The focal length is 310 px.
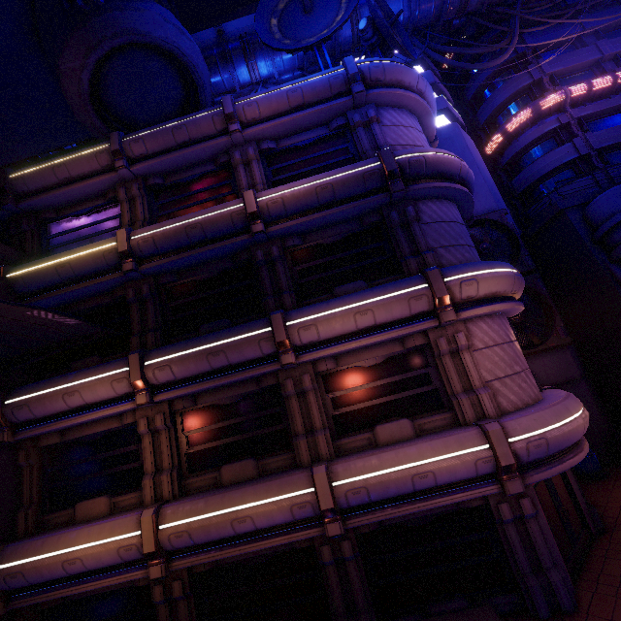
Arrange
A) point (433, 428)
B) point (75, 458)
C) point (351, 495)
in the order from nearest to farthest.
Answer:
point (351, 495), point (433, 428), point (75, 458)

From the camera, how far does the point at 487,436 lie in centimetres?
823

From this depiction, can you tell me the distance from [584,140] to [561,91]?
4.27 metres

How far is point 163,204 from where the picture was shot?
13.1m

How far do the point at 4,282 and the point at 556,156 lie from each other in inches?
1335

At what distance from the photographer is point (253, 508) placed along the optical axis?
8.51 metres

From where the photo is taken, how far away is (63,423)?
10172 millimetres

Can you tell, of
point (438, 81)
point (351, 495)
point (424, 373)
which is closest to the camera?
point (351, 495)

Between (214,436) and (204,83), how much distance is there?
14632mm

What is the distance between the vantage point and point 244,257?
11.6 meters

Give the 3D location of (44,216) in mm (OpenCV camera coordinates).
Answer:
(-11406, -4010, 13297)

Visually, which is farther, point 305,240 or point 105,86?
point 105,86

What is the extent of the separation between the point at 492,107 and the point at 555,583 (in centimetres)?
3250

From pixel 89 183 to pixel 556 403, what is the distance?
1846cm

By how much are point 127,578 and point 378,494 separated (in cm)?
749

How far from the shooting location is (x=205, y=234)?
36.7 ft

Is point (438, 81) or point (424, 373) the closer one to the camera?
point (424, 373)

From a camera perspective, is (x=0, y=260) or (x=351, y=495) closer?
(x=351, y=495)

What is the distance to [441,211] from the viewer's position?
37.9ft

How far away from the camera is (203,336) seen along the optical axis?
1019 centimetres

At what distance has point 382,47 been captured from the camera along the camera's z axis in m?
14.3

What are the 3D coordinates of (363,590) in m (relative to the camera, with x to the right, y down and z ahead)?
(1.44, 7.64, 8.48)

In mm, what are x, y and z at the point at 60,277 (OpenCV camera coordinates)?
(-9235, -1237, 11477)
